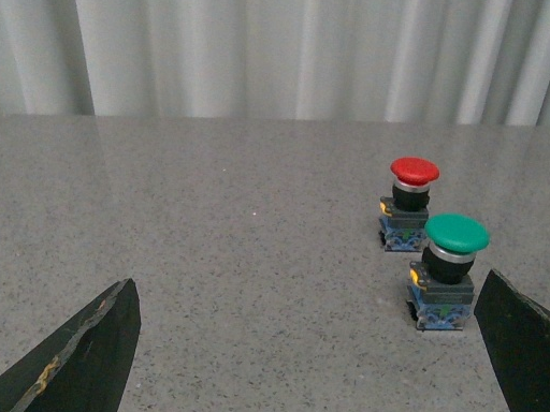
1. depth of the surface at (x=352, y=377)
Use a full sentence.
The surface at (x=352, y=377) lies at roughly 26.4 centimetres from the camera.
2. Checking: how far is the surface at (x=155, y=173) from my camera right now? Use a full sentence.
The distance from the camera to the surface at (x=155, y=173) is 50.6 centimetres.
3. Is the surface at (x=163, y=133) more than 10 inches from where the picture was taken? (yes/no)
Yes.
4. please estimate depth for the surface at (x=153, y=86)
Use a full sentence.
Along the camera's viewing axis, the surface at (x=153, y=86) is 67.6 centimetres out.
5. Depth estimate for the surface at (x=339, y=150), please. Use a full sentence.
In this image, the depth of the surface at (x=339, y=150) is roughly 57.5 centimetres.
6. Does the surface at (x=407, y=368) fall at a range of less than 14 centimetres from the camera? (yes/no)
No.
